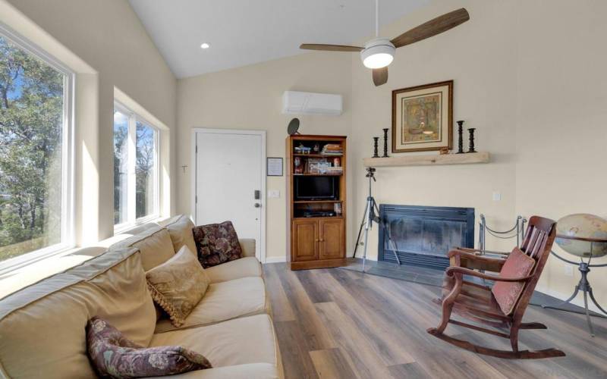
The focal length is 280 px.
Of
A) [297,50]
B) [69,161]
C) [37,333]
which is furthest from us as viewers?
[297,50]

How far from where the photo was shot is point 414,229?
424 cm

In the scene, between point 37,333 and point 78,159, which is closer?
point 37,333

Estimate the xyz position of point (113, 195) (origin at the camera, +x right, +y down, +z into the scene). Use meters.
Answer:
(-1.54, 0.05, 2.29)

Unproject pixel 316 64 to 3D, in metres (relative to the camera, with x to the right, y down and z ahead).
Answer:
(0.20, -2.04, 4.62)

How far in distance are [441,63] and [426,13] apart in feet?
2.46

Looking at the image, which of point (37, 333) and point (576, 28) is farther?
point (576, 28)

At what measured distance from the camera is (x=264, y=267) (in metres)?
4.28

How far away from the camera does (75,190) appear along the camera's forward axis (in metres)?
1.96

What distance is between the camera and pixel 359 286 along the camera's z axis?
3.46m

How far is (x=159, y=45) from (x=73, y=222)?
235 cm

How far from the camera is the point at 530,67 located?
320 centimetres

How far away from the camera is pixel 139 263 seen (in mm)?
1488

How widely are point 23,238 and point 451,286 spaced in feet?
9.78

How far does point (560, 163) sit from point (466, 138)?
104 centimetres

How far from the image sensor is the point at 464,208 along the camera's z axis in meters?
3.79

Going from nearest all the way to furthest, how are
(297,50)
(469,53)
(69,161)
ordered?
1. (69,161)
2. (469,53)
3. (297,50)

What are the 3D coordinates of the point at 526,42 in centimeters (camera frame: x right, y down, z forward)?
(255, -169, 323)

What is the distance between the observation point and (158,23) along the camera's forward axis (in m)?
2.90

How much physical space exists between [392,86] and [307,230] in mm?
2534

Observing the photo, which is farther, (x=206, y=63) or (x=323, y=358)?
(x=206, y=63)

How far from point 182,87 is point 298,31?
190cm

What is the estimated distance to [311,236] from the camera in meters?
4.24
